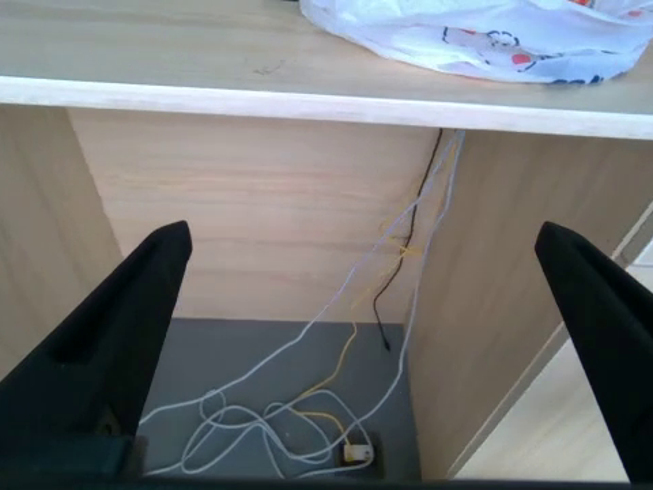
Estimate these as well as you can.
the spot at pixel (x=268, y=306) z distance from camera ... 126.2 centimeters
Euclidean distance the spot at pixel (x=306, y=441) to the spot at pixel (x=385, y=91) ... 96.4 centimeters
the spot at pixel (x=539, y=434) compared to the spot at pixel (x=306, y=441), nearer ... the spot at pixel (x=539, y=434)
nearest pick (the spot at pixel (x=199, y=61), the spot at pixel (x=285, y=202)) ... the spot at pixel (x=199, y=61)
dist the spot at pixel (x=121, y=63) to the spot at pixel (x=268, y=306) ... 98.3 centimeters
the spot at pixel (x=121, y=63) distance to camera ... 32.5 centimeters
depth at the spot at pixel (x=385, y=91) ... 31.5 centimeters
